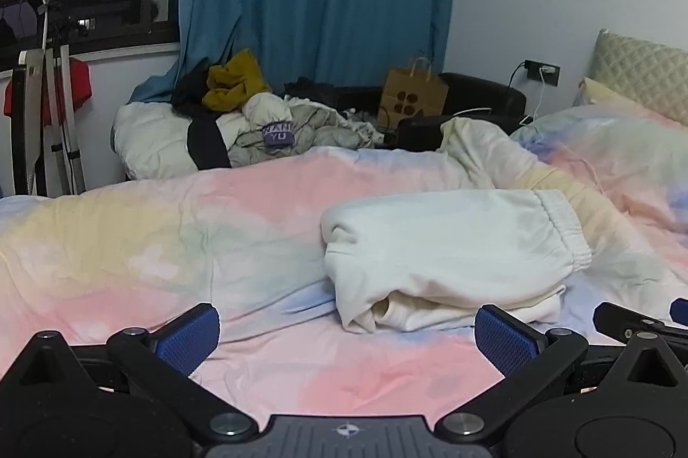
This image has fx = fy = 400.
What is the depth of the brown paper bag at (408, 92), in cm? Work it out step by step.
Actual span ≈ 31.7 cm
Edge pixels: (380, 101), (444, 81)
Span in the image = √((444 - 380)² + (101 - 81)²) = 67 px
Distance from the camera = focal length · actual span / span in the image = 400 · 31.7 / 67 = 189.3 cm
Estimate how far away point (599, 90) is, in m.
1.259
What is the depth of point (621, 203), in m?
0.792
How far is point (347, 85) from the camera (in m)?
2.004
